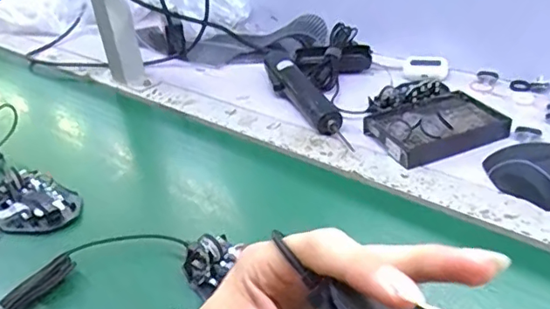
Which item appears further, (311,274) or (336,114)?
(336,114)

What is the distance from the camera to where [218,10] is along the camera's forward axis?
0.934 meters

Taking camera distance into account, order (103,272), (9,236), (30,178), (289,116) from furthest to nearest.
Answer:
(289,116) > (30,178) > (9,236) > (103,272)

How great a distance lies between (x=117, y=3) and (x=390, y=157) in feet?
1.433

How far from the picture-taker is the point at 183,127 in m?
0.802

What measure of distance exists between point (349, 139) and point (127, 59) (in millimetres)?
365

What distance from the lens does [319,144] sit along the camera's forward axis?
0.625 meters

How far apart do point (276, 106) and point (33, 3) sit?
25.31 inches

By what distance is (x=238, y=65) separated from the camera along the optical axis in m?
0.828

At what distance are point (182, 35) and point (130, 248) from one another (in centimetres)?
47.1

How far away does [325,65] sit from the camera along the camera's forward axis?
2.472ft

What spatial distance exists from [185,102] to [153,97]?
5.1 centimetres

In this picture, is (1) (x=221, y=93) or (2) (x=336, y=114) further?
(1) (x=221, y=93)

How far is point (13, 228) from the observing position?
0.533 meters

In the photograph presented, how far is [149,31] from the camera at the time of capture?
935 millimetres

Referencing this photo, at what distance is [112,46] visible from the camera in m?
0.791

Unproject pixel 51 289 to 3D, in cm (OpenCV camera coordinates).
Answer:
(-18.8, 11.3, 45.6)

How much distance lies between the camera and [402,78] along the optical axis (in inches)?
29.13

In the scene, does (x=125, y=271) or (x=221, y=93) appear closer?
(x=125, y=271)

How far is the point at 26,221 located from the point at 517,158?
0.483 m

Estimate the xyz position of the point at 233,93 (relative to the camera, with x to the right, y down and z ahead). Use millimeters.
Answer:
(-58, -84, 757)

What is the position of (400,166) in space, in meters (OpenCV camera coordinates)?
(0.132, 0.012, 0.575)

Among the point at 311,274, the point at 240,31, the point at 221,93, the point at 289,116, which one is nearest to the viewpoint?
the point at 311,274
